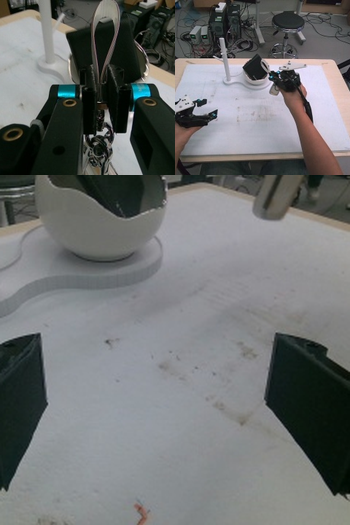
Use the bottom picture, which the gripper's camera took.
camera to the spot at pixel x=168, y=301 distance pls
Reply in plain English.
Approximately 322 mm.
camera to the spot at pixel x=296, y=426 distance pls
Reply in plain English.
Approximately 97 mm.
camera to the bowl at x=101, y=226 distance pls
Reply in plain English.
Approximately 287 mm.
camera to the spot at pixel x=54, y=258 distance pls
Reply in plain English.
Approximately 330 mm.
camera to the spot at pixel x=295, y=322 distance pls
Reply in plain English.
Approximately 326 mm.
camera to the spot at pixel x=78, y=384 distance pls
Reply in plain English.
Approximately 221 mm.
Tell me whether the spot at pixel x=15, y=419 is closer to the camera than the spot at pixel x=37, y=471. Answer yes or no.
yes
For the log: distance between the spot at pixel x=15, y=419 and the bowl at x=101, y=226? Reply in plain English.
They're about 252 mm apart.
